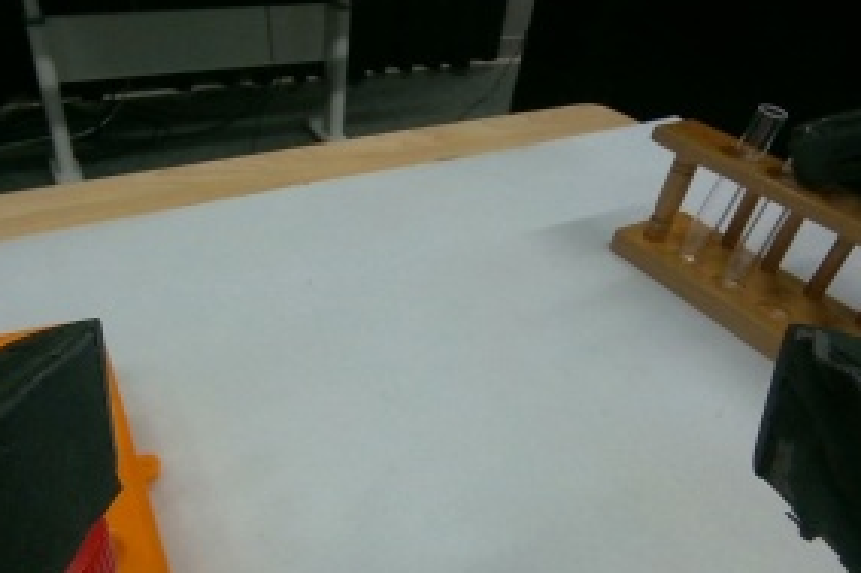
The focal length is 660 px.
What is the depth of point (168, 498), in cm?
25.6
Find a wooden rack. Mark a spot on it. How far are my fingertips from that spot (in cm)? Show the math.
Where the fingertips would meet: at (429, 366), depth ≈ 11.4 cm
Wooden rack: at (777, 298), depth ≈ 37.9 cm
Ahead = object depth - fingertip depth = 37.9 - 11.4 = 26.5 cm
Right of the fingertips ≈ 22.5 cm
Down from the fingertips ≈ -2.2 cm
Straight-line distance = √(ahead² + right² + down²) = √(26.5² + 22.5² + (-2.2)²) = 34.8 cm
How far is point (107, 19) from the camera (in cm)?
154.2
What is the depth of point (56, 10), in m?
1.62
